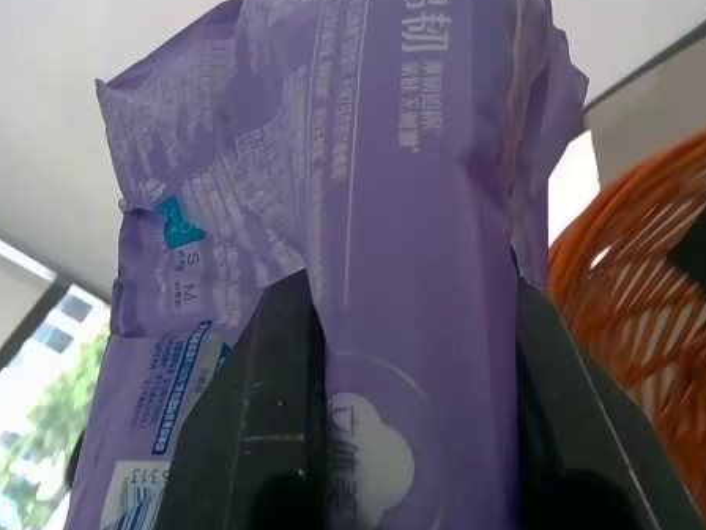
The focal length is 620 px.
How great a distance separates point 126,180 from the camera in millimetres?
164

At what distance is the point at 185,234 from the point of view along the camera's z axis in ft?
0.47

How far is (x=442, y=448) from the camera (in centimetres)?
6.1

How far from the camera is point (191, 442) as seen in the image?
0.207ft

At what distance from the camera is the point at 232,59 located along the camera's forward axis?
130mm

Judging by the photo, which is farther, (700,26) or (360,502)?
(700,26)

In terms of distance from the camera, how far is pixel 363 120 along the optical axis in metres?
0.08

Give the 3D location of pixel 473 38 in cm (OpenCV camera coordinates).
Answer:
(1.5, -2.9, 7.9)

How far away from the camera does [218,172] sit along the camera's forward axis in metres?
0.13

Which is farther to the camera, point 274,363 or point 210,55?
point 210,55

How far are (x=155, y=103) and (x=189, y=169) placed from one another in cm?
2.4

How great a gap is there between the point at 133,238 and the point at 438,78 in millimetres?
108

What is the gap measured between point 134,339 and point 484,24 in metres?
0.11

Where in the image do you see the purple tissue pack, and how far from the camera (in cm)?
(339, 224), 7.5 cm

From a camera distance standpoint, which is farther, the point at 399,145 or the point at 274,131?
the point at 274,131

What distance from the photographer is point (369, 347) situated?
0.216ft

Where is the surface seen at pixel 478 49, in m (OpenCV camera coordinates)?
(0.016, -0.027, 0.078)

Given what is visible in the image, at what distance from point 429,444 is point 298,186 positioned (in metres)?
0.04
